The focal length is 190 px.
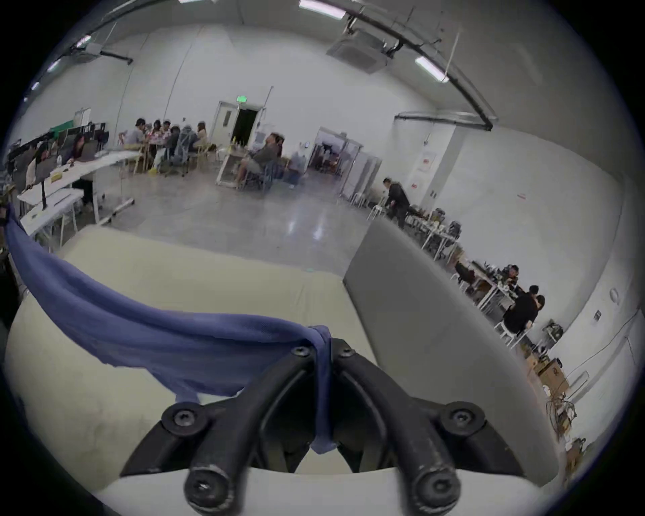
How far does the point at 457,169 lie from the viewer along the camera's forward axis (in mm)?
5338

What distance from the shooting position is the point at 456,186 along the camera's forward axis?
5.426 m

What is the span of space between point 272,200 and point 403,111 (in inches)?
242.45

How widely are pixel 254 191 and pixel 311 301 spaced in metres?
3.580

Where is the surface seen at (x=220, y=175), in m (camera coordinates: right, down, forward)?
(-2.120, -1.718, 3.392)

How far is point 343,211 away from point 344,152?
3.219m

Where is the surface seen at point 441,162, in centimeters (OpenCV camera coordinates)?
(432.8, -346.0, 549.3)

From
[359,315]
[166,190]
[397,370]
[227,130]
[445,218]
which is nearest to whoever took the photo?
[397,370]

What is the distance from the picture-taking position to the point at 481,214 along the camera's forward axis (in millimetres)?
4531

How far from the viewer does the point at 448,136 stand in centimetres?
507.9

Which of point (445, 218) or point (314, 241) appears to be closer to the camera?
point (314, 241)

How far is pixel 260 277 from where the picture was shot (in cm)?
101.4

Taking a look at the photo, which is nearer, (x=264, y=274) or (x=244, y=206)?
(x=264, y=274)

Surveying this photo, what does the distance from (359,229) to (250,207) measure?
2382mm

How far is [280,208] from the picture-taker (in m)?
3.524

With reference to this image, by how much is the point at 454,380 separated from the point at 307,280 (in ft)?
3.004

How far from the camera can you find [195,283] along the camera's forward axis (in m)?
0.788

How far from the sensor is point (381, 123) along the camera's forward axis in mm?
5595

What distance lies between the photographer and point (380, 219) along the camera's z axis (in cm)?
101.2

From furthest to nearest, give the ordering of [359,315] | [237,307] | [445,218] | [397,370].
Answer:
[445,218]
[359,315]
[237,307]
[397,370]

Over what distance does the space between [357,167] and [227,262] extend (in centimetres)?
605.6

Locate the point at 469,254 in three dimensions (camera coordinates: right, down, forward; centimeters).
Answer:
(456.0, -12.7, 480.1)

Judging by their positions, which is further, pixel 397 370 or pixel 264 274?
pixel 264 274
